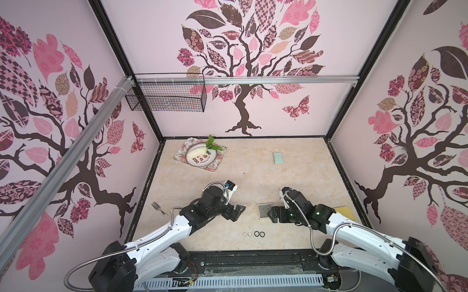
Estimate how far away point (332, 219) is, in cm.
55.7
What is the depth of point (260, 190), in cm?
97.8
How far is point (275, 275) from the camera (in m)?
0.731
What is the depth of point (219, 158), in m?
1.114
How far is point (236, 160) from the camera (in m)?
1.106
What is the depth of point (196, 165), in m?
1.057
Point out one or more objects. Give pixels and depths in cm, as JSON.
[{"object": "white cable duct", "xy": [251, 281], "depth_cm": 71.3}, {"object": "floral square tray", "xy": [194, 152], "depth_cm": 108.2}, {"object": "floral round plate", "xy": [198, 155], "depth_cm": 109.7}]
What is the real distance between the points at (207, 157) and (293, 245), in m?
0.675
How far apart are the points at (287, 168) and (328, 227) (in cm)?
54.1
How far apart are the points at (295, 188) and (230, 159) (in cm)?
42.1
